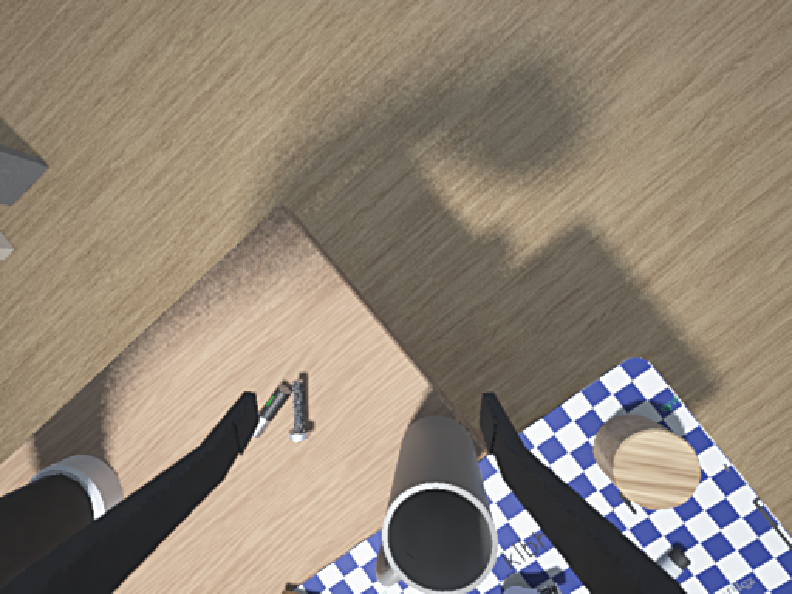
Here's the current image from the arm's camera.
Input: left/right distance from the fingertips to the battery located at (273, 409)
A: left: 10.0 centimeters B: right: 10.0 centimeters
Output: A
Input: TCP to the mug located at (436, 520), side/vertical/depth components?
A: left: 4.1 centimeters, up: 15.5 centimeters, forward: 6.9 centimeters B: left: 4.1 centimeters, down: 15.5 centimeters, forward: 6.9 centimeters C: right: 4.1 centimeters, down: 15.5 centimeters, forward: 6.9 centimeters D: right: 4.1 centimeters, up: 15.5 centimeters, forward: 6.9 centimeters
Output: C
Input: need to line up on the cylinder located at (647, 461), how much each way
A: right: 19.3 centimeters, down: 10.9 centimeters B: left: 19.3 centimeters, up: 10.9 centimeters C: right: 19.3 centimeters, up: 10.9 centimeters D: left: 19.3 centimeters, down: 10.9 centimeters
Output: A
Input: Looking at the wrist camera feed, what's the up/down separation between the battery located at (273, 409) and the gripper's pointing line?
A: up: 10.9 centimeters B: down: 10.9 centimeters
Output: B
Input: Are your fingers closer to the bolt located at (299, 413) or the spot at pixel (508, 500)?
A: the bolt located at (299, 413) B: the spot at pixel (508, 500)
Output: A
Input: If I'm the end effector, what's the offset to the spot at pixel (404, 416) from my fingertips?
A: right: 1.8 centimeters, up: 11.6 centimeters, forward: 13.6 centimeters B: right: 1.8 centimeters, down: 11.6 centimeters, forward: 13.6 centimeters
Output: B
Input: If I want the fingers aimed exactly at the spot at pixel (143, 472), how do I shift them without going forward?
A: left: 24.0 centimeters, down: 18.8 centimeters B: right: 24.0 centimeters, down: 18.8 centimeters C: right: 24.0 centimeters, up: 18.8 centimeters D: left: 24.0 centimeters, up: 18.8 centimeters
Output: A
